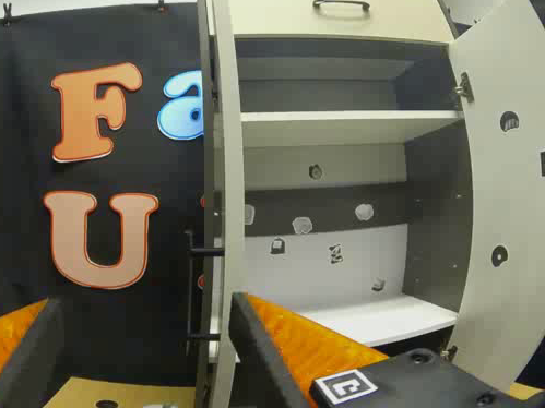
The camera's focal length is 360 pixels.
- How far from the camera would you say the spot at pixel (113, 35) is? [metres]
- 0.822 metres.
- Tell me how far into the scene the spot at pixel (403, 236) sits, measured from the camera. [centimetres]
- 85.0 centimetres.
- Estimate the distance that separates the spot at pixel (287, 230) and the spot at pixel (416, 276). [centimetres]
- 35.5 centimetres.
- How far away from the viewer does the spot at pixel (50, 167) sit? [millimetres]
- 786 millimetres.
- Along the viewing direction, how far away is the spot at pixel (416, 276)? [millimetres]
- 789 millimetres.
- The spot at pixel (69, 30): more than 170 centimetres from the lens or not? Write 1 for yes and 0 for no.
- 0
